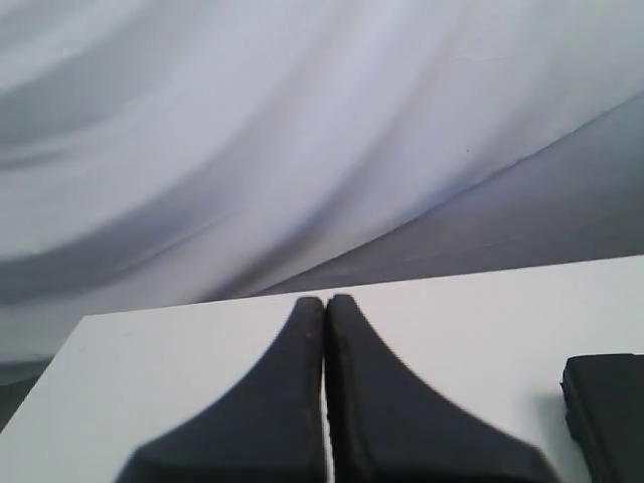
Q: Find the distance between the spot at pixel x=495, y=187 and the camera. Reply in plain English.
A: Estimated at 0.933 metres.
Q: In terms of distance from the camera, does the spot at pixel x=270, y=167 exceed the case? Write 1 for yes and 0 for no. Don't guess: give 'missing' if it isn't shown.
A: 1
